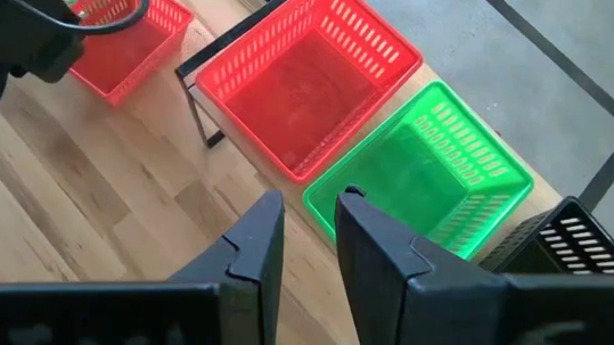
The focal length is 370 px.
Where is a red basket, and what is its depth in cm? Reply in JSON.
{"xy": [301, 79], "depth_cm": 35.0}
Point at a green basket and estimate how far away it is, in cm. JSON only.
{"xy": [433, 167], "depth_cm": 34.0}
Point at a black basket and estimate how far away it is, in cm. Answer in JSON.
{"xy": [559, 243], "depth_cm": 30.9}
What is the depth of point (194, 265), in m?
0.063
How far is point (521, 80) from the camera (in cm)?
167.2
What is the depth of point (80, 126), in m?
0.460
